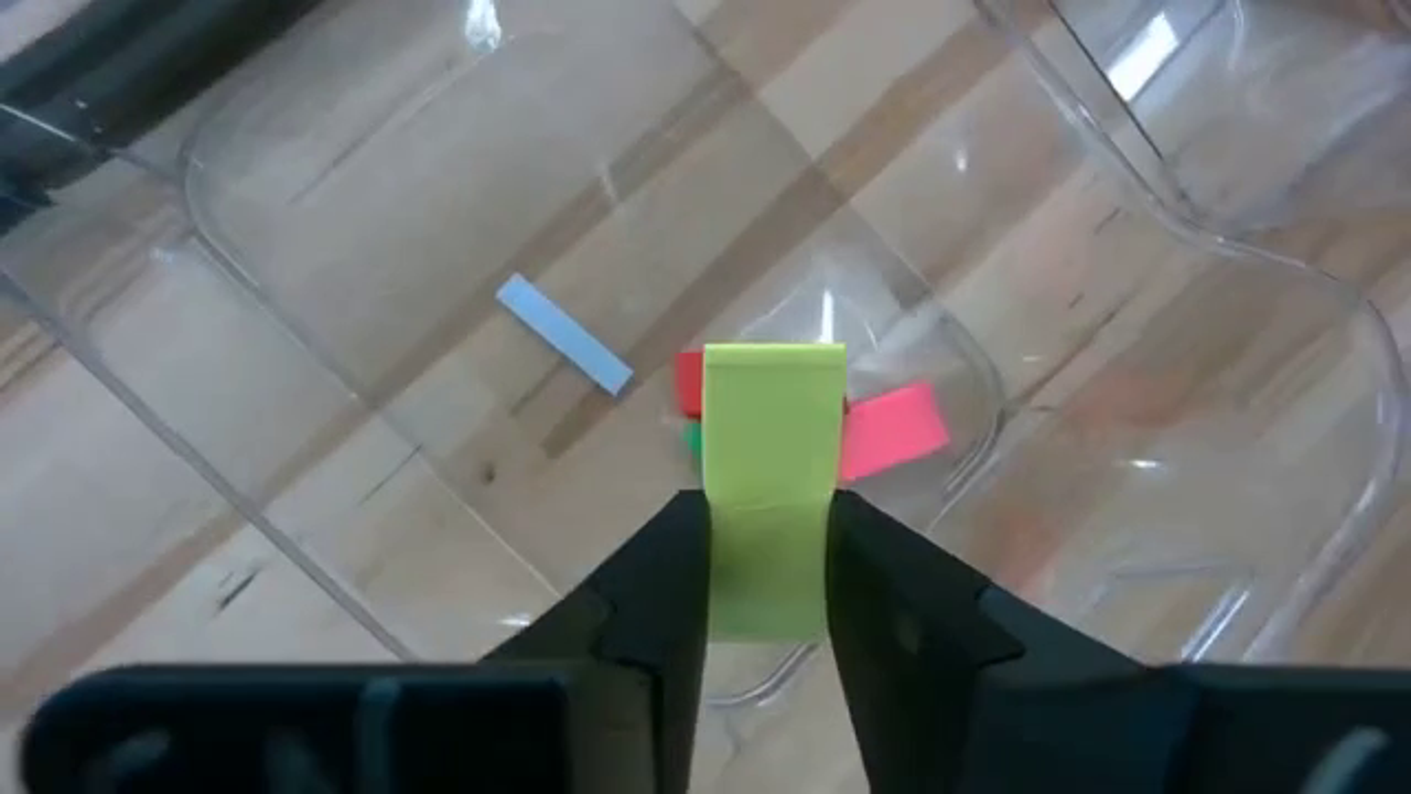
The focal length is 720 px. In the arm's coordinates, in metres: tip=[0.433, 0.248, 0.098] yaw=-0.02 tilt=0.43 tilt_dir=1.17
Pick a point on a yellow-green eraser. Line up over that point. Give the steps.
Yellow-green eraser: pixel (770, 477)
Going straight down, the gripper lands at: (776, 528)
Offset right in the image ≈ -0.003 m
Offset up in the image ≈ 0.009 m
Image right, in the arm's axes = (cos(yaw), sin(yaw)) = (cos(-0.02), sin(-0.02)) = (1.000, -0.020)
Image up, in the arm's axes = (-sin(yaw), cos(yaw)) = (0.020, 1.000)
Move = offset right · image right + offset up · image up = -0.003 · (1.000, -0.020) + 0.009 · (0.020, 1.000) = (-0.003, 0.009) m
Goal = tip + move = (0.433, 0.248) + (-0.003, 0.009) = (0.430, 0.257) m
Distance to move = √((-0.003)² + 0.009²) = 0.009 m
Lined up before moving (within 0.02 m)? 0.009 < 0.02, so yes
